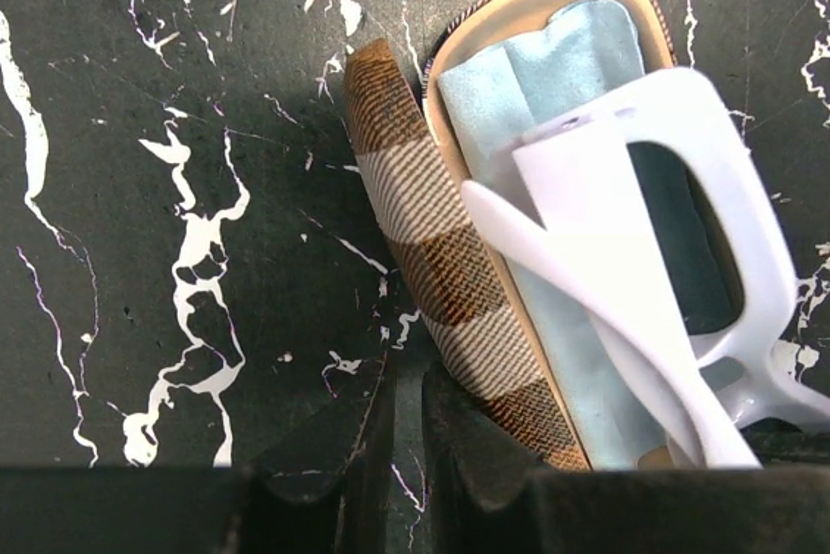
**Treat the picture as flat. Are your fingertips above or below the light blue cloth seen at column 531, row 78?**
below

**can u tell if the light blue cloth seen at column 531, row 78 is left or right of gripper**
right

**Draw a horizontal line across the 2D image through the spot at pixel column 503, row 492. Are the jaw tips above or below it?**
above

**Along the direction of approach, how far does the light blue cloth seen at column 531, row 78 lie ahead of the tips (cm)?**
5.0 centimetres

